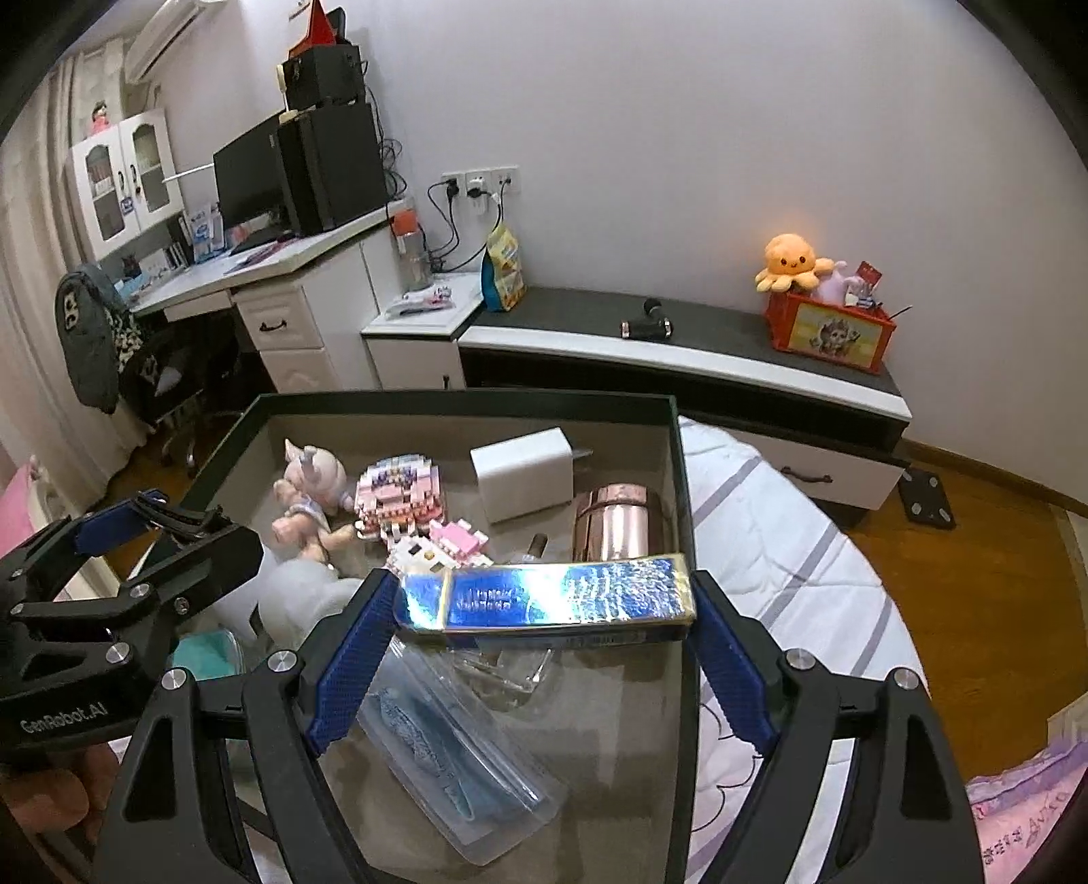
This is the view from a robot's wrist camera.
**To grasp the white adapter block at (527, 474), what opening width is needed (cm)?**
4.9

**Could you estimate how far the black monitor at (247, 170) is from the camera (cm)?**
93.0

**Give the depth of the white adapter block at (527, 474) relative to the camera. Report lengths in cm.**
21.2

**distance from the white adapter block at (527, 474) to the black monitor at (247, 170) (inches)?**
64.1

